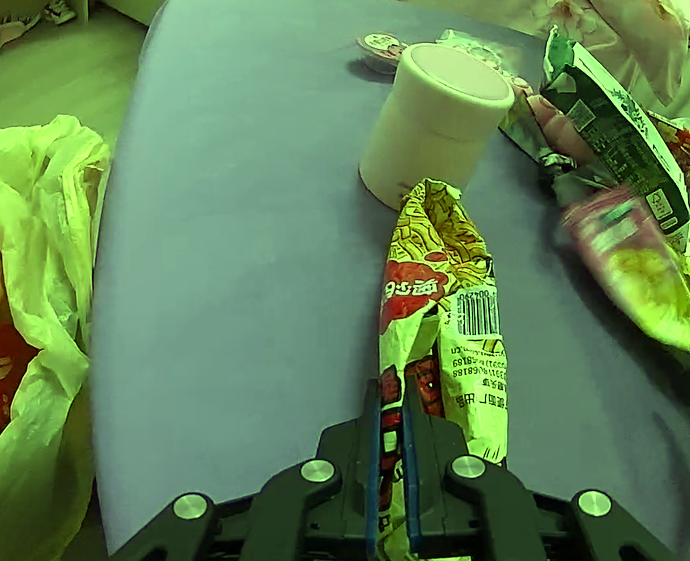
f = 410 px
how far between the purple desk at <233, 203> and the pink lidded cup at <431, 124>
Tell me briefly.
Roughly 87 millimetres.
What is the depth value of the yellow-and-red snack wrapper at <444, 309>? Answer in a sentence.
The depth is 128 millimetres.
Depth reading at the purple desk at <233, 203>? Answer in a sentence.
The depth is 167 millimetres.
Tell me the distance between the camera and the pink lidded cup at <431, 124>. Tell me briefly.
146 millimetres or so.
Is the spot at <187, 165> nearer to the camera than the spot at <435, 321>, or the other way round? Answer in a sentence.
The nearer one is the spot at <435, 321>.
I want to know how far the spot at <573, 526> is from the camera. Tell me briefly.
Approximately 54 millimetres.
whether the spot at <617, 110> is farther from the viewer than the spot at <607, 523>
yes
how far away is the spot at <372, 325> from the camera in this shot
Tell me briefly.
Approximately 149 millimetres.
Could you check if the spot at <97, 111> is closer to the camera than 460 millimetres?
no
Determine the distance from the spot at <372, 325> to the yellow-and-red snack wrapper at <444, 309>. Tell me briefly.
Looks like 31 millimetres.
